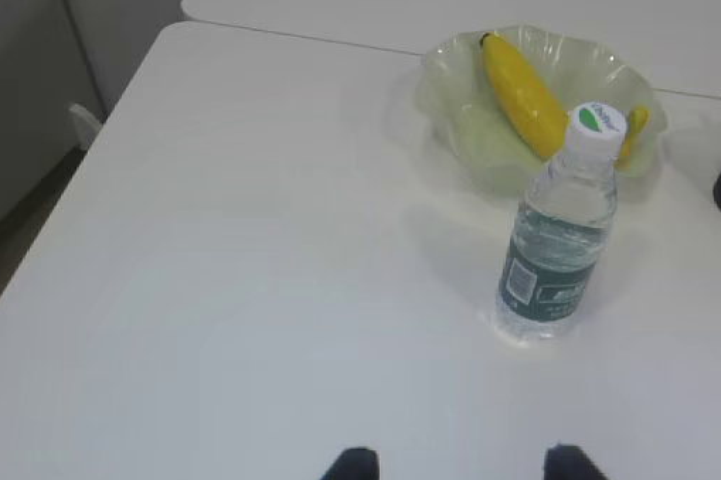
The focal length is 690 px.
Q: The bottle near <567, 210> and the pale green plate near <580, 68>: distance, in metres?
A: 0.300 m.
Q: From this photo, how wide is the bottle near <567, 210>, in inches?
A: 2.3 in.
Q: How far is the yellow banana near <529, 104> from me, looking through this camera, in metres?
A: 0.614 m.
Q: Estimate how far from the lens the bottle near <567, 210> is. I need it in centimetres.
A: 41.3 cm.
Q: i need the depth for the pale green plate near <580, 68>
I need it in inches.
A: 25.8 in.
